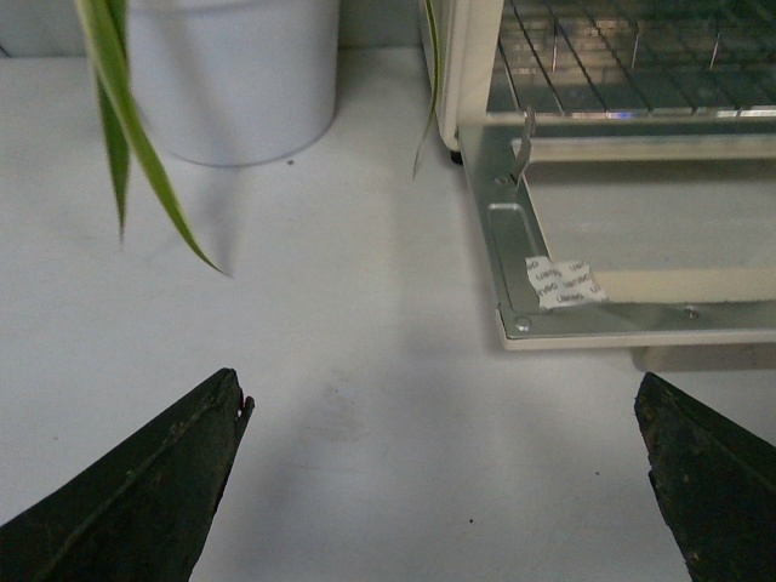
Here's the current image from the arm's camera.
### Say whether the arm needs to shift left or right to align with the oven @ (610, 124).
Options: right | left
right

### how far ahead along the gripper direction is the oven @ (610, 124)
Options: 215 millimetres | 414 millimetres
215 millimetres

### How far is the oven @ (610, 124) from the tool's pointing line, up or down, in the wrist camera image (mm)? A rough figure will do.
Up 14 millimetres

